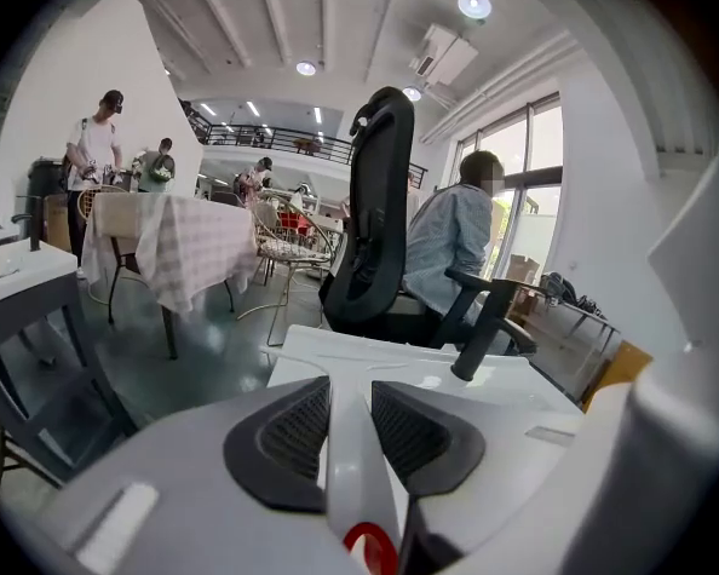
range the surface at (282, 174) to the surface at (257, 312) - 599.5 cm
dist the surface at (344, 242) to the surface at (374, 142) - 34.3 cm
nearest to cam (the surface at (282, 174)|the surface at (374, 142)) - the surface at (374, 142)
